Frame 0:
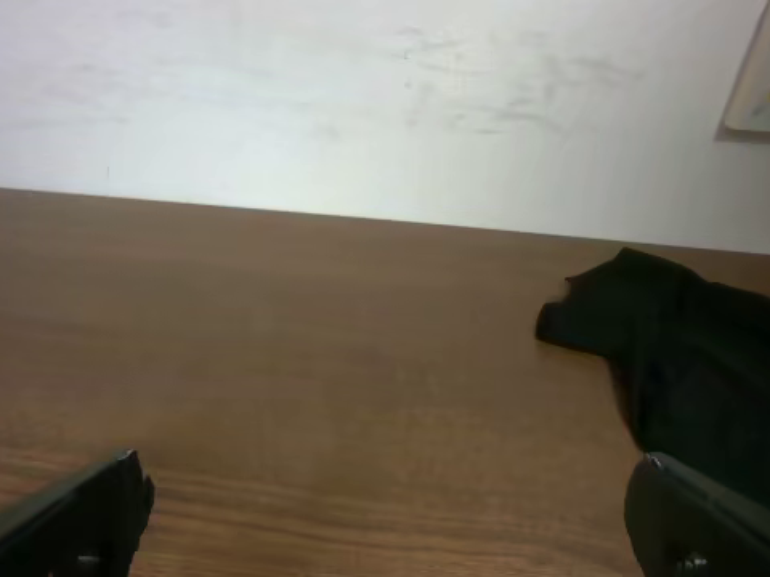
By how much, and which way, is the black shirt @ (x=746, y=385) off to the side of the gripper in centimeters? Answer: About 26.2 cm to the right, I think.
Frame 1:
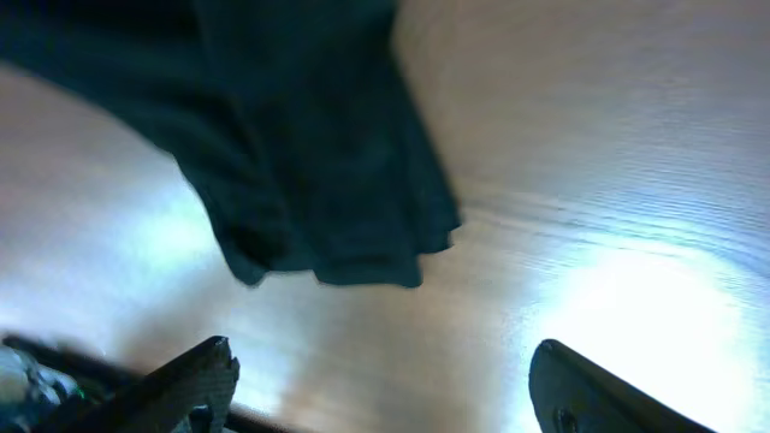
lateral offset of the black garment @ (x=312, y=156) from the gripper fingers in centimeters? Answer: Maybe 5.1 cm to the left.
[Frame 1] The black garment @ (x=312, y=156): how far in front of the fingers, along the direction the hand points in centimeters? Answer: It's 19.8 cm.
